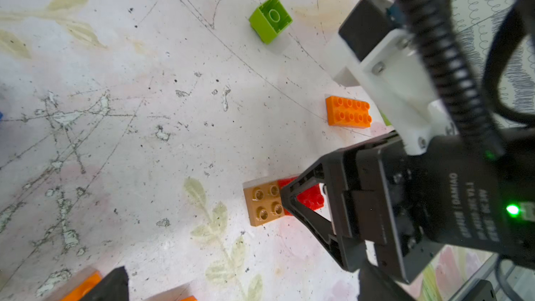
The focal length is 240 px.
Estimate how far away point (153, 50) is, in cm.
20.4
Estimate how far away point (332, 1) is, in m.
0.334
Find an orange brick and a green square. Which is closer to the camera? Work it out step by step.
Orange brick: at (347, 112), depth ≈ 29.2 cm
Green square: at (270, 19), depth ≈ 24.4 cm
Depths: 24.4 < 29.2
Answer: green square
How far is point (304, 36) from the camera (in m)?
0.295
